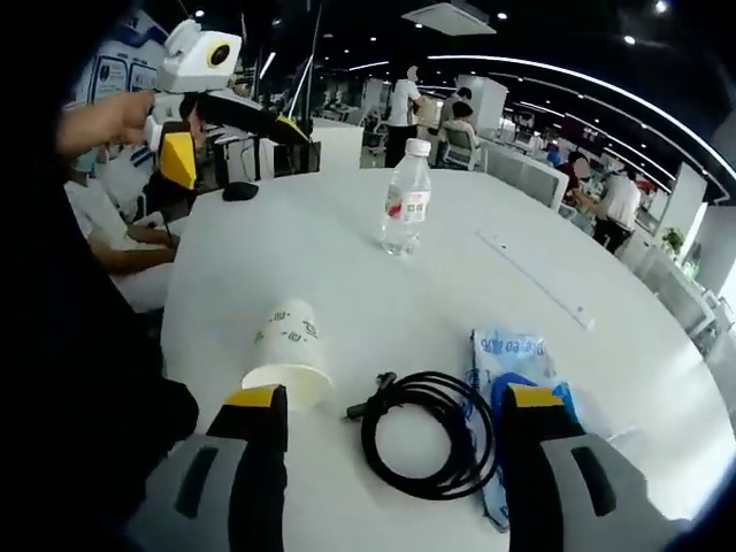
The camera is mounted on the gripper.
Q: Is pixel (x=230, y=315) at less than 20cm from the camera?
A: no
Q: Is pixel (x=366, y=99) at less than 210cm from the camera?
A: no
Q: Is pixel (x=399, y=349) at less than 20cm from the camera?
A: no
